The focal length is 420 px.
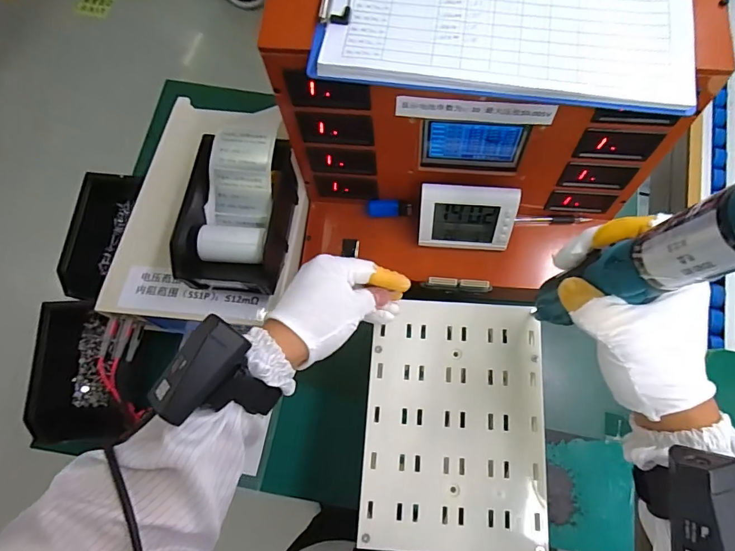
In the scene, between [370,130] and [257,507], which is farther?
[257,507]

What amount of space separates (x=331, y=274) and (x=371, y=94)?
17.9cm

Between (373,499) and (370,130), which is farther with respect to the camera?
(370,130)

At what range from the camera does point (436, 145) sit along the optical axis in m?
0.451

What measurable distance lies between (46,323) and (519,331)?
584 millimetres

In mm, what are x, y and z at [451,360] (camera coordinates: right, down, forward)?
(87, 88, 426)

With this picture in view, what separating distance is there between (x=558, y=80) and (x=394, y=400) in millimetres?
322

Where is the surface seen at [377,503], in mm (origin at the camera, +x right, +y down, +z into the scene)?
(11, 214, 394)

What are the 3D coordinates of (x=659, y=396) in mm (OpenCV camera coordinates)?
(175, 73, 239)

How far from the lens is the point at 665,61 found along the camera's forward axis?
12.46 inches

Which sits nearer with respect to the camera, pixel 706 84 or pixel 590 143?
pixel 706 84

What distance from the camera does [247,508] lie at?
1.503 m

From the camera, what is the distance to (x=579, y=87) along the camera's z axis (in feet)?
1.057

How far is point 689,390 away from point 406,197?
14.37 inches

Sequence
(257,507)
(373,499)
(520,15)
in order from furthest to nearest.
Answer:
(257,507), (373,499), (520,15)

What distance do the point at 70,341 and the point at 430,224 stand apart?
0.513 metres

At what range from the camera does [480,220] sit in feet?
1.607

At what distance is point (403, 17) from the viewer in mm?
354

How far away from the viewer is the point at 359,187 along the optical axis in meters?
0.527

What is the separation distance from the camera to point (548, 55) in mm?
331

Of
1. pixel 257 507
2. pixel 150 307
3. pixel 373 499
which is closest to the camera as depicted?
pixel 373 499

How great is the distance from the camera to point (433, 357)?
1.406 ft

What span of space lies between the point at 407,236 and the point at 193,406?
33.2cm
